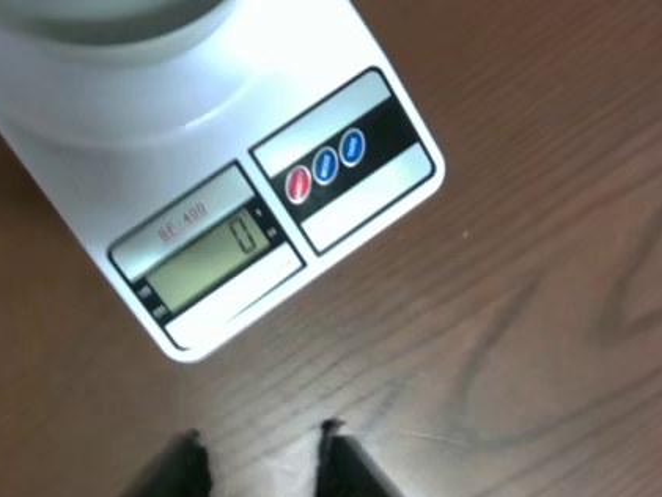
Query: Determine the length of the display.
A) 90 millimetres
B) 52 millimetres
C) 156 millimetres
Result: B)
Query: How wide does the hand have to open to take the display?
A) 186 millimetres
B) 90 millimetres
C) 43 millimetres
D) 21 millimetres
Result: D)
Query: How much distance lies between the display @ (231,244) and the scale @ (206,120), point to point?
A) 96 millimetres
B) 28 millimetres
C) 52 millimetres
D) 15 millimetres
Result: C)
